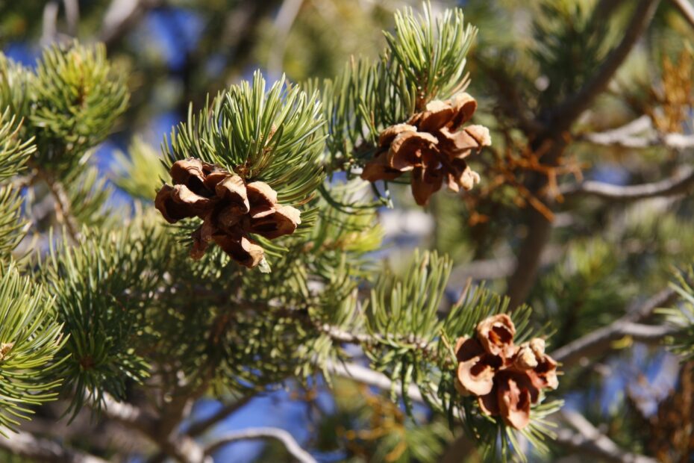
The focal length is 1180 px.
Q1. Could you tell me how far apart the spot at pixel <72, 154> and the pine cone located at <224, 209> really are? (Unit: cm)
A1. approximately 14.2 cm

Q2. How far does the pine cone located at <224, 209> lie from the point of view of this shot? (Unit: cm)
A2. approximately 43.8 cm

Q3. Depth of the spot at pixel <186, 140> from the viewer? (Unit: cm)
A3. approximately 45.5 cm

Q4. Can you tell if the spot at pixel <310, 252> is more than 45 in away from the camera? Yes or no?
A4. no

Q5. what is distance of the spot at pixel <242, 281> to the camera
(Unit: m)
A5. approximately 0.522 m

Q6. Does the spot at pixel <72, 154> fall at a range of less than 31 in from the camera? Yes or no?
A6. yes

